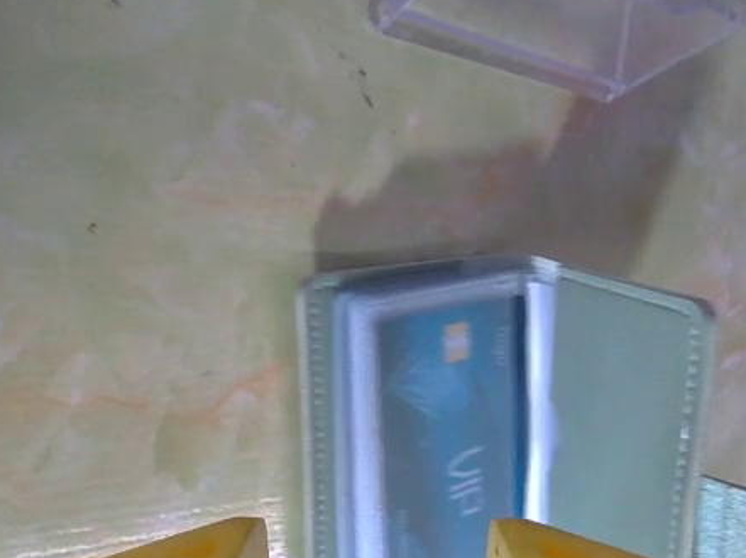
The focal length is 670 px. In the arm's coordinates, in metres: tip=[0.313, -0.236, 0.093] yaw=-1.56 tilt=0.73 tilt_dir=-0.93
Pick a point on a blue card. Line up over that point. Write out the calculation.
Blue card: at (445, 438)
Where the gripper would land: (186, 394)
Gap right in the image ≈ 0.070 m
Gap up in the image ≈ -0.019 m
Image right, in the arm's axes = (cos(yaw), sin(yaw)) = (cos(-1.56), sin(-1.56)) = (0.011, -1.000)
Image up, in the arm's axes = (-sin(yaw), cos(yaw)) = (1.000, 0.011)
Move = gap right × image right + gap up × image up = 0.070 × (0.011, -1.000) + (-0.019) × (1.000, 0.011) = (-0.018, -0.070) m
New position = tip + move = (0.313, -0.236) + (-0.018, -0.070) = (0.295, -0.306) m
Distance to move = √((-0.018)² + (-0.070)²) = 0.072 m
Lined up before moving (within 0.02 m)? 0.072 ≥ 0.02, so no
